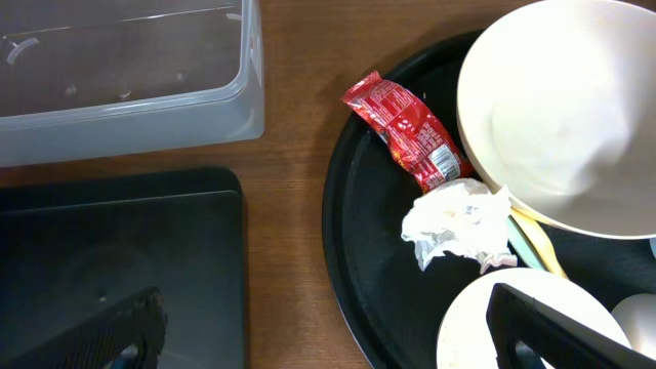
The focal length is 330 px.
**Is the red sachet wrapper located at a straight-line distance of at most 10cm from the gripper's fingertips?**
Nope

**Where the white tissue at (454, 221) currently is, that's where the red sachet wrapper at (424, 152) should go; what's the move in the camera's left/right, up/down and forward/back directions? I need it in cm. Count right and down and forward as positive.**
(1.5, 5.4, -2.4)

